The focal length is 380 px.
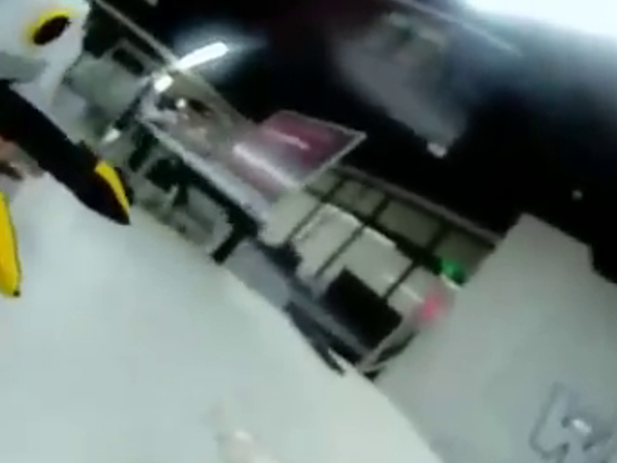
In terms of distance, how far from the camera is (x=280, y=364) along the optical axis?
0.476m

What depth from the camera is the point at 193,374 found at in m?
0.258

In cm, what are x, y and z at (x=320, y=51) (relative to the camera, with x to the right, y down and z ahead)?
(4.4, -42.2, 82.8)

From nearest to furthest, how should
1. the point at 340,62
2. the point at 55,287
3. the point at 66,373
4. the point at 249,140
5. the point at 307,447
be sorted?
the point at 66,373 < the point at 55,287 < the point at 307,447 < the point at 340,62 < the point at 249,140

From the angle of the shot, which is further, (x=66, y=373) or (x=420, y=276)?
(x=420, y=276)

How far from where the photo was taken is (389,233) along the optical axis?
14.954ft

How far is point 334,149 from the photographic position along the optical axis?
741 mm

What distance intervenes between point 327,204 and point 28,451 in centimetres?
523.5

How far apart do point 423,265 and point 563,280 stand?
170.5cm

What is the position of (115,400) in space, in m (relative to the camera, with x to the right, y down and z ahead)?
(-0.097, 0.083, 0.163)

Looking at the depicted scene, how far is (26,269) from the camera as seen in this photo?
0.641 feet

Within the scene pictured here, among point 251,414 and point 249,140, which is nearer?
point 251,414

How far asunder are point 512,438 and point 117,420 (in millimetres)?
2801

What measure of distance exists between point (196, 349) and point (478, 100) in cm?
68.3

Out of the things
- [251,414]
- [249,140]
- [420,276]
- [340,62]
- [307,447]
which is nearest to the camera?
[251,414]

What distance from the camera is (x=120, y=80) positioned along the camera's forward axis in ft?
15.599

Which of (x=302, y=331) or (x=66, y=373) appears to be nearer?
(x=66, y=373)

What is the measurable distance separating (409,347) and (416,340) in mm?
82

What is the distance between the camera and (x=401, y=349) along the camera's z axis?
2896mm

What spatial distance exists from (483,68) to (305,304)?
195.5 cm

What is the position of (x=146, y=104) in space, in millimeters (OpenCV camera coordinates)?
(-2185, -1942, 4986)

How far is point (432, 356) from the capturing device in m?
2.748

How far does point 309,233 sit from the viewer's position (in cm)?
514.5
